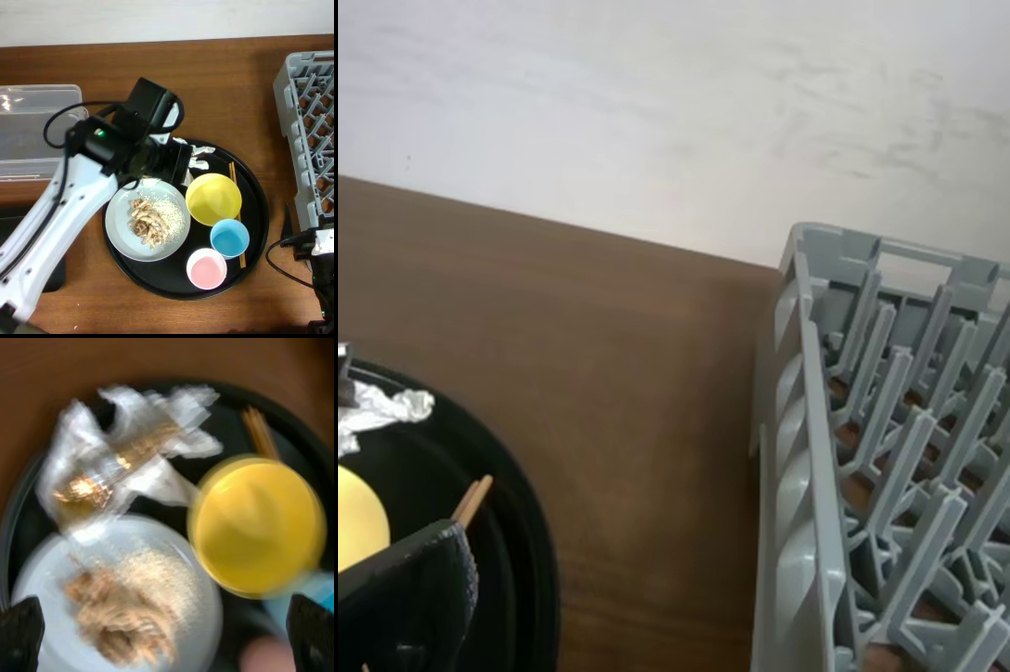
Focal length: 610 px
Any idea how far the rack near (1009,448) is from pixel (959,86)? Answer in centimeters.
~37.4 centimetres
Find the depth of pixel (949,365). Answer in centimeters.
~42.8 centimetres
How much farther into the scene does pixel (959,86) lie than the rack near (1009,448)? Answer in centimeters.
~23.6 centimetres
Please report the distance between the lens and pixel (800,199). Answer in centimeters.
~57.9 centimetres
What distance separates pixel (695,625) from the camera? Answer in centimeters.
~26.8 centimetres
